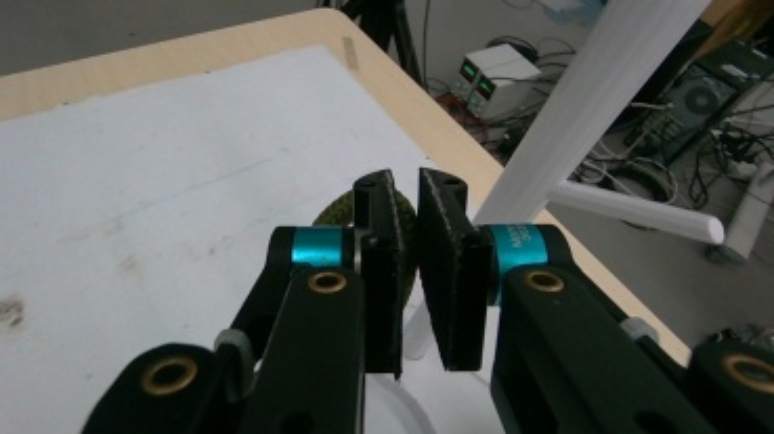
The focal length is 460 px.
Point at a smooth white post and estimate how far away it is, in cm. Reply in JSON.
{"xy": [653, 9], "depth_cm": 10.9}
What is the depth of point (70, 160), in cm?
36.2
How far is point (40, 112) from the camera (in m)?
0.389
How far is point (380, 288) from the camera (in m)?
0.081
